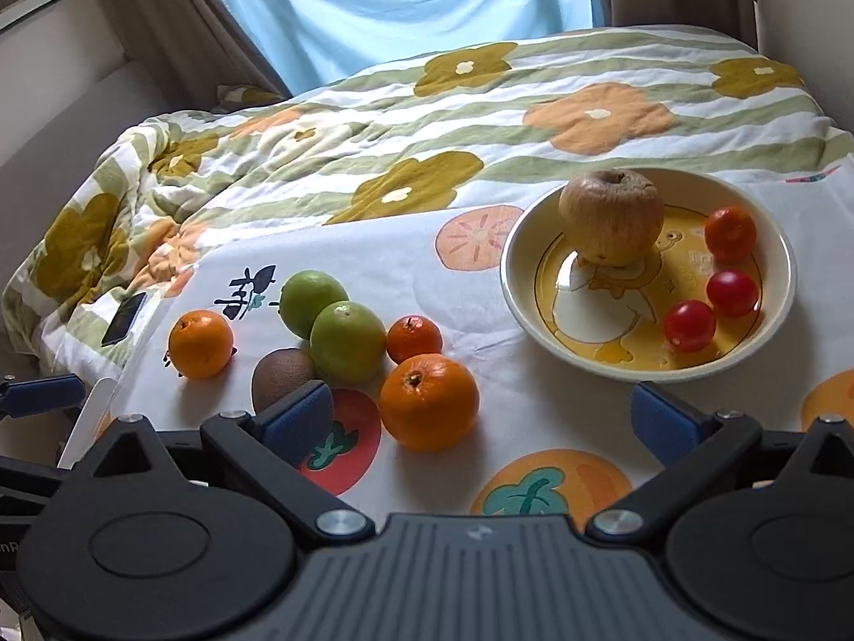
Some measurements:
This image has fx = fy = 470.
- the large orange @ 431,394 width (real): 0.056 metres.
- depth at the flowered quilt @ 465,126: 0.911 metres.
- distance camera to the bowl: 0.302 metres.
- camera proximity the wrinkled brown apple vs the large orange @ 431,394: The large orange.
